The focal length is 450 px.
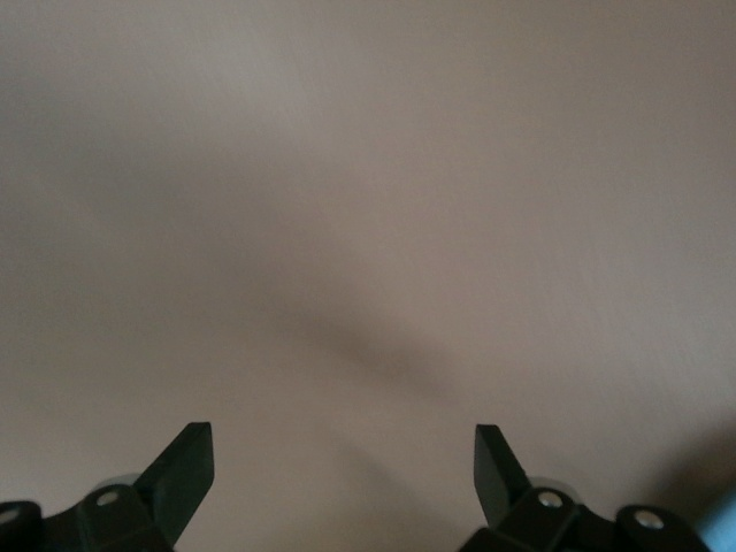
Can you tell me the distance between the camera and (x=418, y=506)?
0.719 ft

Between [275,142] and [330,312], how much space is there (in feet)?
0.283

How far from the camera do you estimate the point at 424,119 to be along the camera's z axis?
0.204 m

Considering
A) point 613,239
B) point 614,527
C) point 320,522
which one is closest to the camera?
point 614,527

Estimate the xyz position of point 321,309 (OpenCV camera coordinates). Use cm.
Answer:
(-2.4, 1.4, 21.8)

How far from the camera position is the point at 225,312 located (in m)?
0.224

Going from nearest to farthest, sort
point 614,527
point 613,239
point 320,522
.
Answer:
point 614,527 → point 613,239 → point 320,522

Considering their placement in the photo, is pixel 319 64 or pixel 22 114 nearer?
pixel 319 64

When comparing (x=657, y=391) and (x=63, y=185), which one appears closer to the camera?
(x=657, y=391)

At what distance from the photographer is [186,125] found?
0.219 meters

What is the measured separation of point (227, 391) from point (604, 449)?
0.185m

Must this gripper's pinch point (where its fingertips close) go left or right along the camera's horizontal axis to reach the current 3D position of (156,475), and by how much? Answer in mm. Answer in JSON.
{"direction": "left", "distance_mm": 46}

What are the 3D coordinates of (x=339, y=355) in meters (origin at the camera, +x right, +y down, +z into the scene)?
(-0.016, 0.037, 0.218)

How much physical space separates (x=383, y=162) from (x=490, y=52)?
0.222 ft

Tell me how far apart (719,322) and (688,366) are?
0.91 inches

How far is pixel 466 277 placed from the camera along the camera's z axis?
20.8 centimetres

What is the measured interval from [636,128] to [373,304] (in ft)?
0.461

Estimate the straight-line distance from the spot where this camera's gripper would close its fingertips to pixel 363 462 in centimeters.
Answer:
6.4

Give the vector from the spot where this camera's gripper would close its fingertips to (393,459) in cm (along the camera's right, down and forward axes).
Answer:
(2.1, 2.6, 5.5)

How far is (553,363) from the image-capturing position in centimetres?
20.6

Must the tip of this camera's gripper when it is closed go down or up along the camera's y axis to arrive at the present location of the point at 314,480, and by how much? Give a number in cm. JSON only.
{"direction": "down", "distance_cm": 3.9}

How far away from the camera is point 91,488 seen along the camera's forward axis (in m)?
0.242

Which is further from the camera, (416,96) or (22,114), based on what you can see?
(22,114)

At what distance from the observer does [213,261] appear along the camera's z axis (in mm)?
223

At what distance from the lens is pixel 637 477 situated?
20.5 centimetres

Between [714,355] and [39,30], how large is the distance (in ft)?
1.179

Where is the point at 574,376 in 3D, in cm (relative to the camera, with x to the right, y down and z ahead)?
(9.4, 4.4, 20.5)
